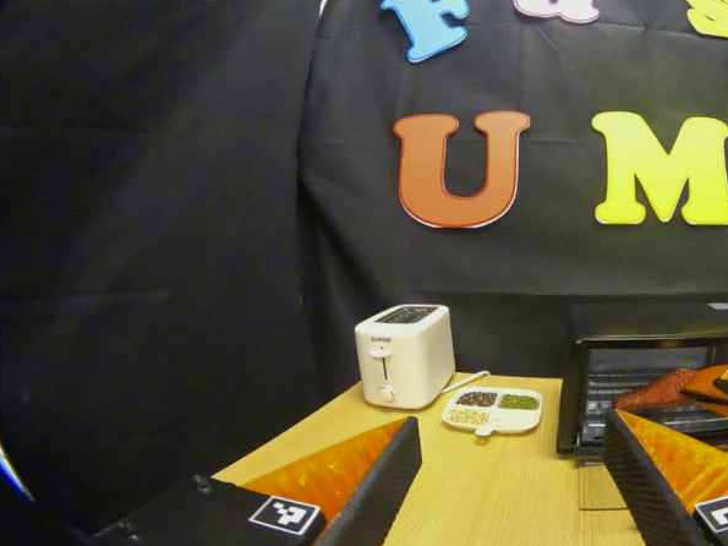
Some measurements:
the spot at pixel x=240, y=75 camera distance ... 72 cm.
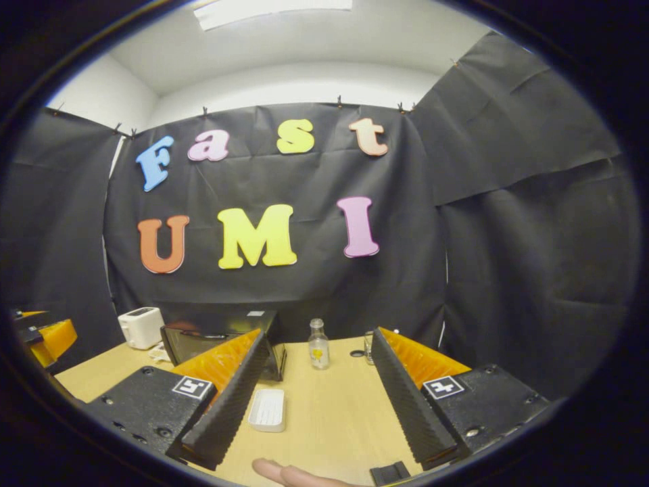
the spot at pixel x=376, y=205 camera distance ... 98 cm.
